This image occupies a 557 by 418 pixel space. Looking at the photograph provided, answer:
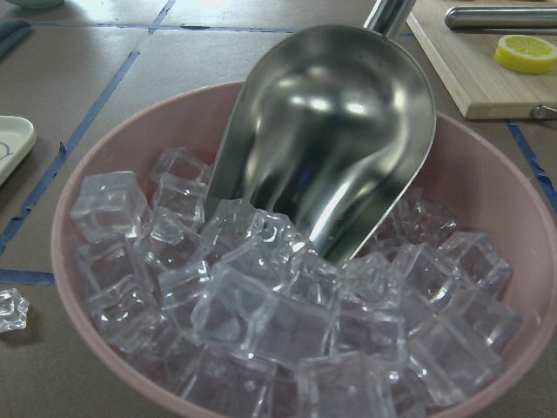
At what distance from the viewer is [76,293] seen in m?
0.151

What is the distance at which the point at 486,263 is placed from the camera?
183mm

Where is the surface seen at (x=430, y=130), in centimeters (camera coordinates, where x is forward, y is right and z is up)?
(20.3, 7.6, 4.1)

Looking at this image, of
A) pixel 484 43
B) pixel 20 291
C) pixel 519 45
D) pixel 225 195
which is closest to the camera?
pixel 225 195

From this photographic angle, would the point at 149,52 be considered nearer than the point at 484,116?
No

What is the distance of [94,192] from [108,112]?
0.776 feet

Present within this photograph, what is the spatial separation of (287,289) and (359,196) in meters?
0.063

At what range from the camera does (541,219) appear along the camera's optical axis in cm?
16.7

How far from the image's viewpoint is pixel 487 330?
15.3cm

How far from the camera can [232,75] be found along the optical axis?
44.4 cm

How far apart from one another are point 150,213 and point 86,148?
18.8 centimetres

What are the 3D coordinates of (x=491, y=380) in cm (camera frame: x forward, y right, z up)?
(13.3, 7.0, -5.6)

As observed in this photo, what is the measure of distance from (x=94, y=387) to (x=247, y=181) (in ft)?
0.438

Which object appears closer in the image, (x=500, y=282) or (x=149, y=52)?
(x=500, y=282)

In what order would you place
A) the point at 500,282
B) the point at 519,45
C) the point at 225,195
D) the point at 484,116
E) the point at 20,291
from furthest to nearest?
the point at 519,45 → the point at 484,116 → the point at 20,291 → the point at 225,195 → the point at 500,282

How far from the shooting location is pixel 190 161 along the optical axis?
0.747 feet

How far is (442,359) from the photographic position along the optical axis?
14.8cm

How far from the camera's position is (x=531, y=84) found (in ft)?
1.299

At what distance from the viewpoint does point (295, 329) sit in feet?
0.529

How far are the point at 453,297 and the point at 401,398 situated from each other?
0.048 m

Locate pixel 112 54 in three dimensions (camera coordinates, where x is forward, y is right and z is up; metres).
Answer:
(0.479, -0.197, 0.186)

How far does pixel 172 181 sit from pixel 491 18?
45.2 centimetres

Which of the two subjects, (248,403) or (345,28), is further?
(345,28)
